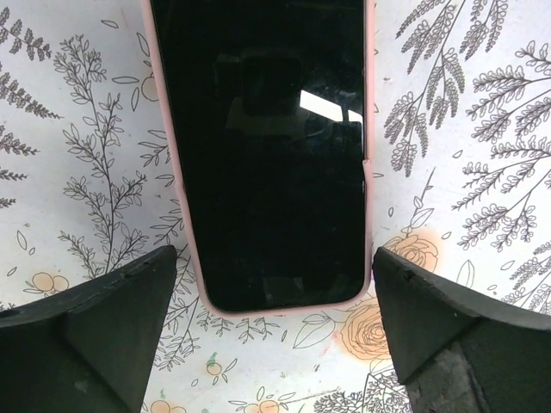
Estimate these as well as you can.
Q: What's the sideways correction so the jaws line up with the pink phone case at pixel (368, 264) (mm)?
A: Roughly 41 millimeters to the right.
